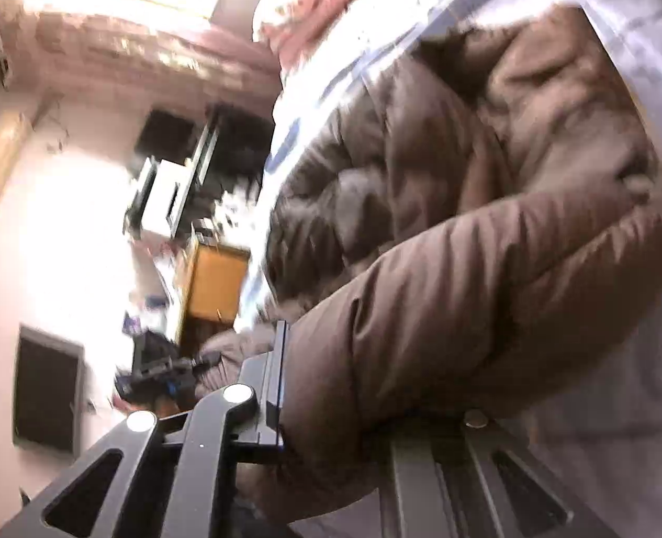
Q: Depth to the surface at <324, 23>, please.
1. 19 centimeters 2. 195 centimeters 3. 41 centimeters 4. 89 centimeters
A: 4
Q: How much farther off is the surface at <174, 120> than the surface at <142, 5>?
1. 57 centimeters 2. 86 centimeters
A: 2
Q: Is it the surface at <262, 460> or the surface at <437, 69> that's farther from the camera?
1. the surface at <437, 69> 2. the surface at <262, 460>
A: 1
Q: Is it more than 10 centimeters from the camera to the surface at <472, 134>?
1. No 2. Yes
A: 2
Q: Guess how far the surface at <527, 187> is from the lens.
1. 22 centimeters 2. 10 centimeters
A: 1
